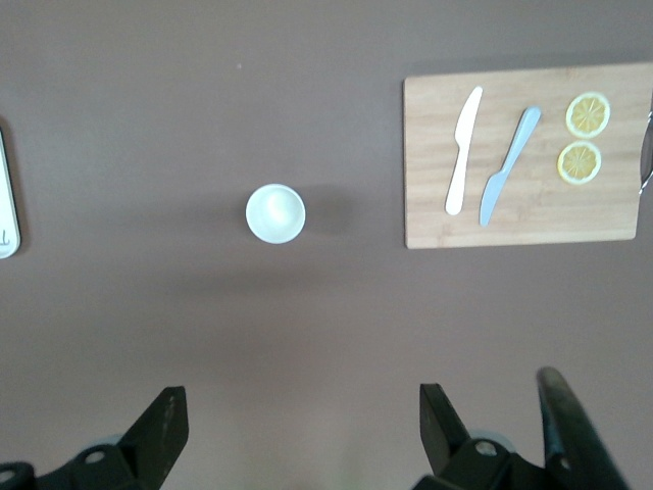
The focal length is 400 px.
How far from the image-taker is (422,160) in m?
0.553

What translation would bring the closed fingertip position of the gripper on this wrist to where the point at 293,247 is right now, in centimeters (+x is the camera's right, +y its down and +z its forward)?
(-4.3, -5.8, 43.5)

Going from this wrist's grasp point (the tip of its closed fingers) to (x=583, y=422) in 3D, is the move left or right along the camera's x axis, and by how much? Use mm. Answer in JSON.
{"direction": "right", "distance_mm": 87}

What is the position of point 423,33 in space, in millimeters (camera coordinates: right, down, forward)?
(128, -289, 530)

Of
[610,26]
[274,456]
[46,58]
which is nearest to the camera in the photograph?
[610,26]

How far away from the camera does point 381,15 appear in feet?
1.733

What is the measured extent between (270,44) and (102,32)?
238mm

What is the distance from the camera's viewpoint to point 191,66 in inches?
21.73

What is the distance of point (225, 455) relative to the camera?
67.7 cm

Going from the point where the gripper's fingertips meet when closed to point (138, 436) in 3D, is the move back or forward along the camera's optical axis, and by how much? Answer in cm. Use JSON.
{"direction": "back", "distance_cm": 5.0}

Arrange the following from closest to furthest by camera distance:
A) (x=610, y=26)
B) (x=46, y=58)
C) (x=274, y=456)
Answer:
(x=610, y=26), (x=46, y=58), (x=274, y=456)

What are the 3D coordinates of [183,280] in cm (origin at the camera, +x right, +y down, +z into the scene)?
(-22.8, 5.3, 61.7)

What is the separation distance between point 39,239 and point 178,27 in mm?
389

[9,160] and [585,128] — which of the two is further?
[9,160]

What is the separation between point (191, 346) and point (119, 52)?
450 mm

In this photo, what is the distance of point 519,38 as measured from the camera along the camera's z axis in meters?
0.526

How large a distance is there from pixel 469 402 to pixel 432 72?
509mm

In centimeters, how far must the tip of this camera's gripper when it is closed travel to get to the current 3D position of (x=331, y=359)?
48.5

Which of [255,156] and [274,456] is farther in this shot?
[274,456]

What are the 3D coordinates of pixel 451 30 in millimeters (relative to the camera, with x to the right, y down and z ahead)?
(165, -292, 528)

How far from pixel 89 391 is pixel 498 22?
84.8 cm

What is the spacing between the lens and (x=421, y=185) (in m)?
0.560

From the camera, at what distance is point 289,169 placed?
1.889 feet

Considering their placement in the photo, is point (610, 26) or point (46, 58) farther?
point (46, 58)

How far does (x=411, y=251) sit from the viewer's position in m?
0.592

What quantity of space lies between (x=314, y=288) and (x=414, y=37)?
0.383 meters

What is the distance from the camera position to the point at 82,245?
24.12 inches
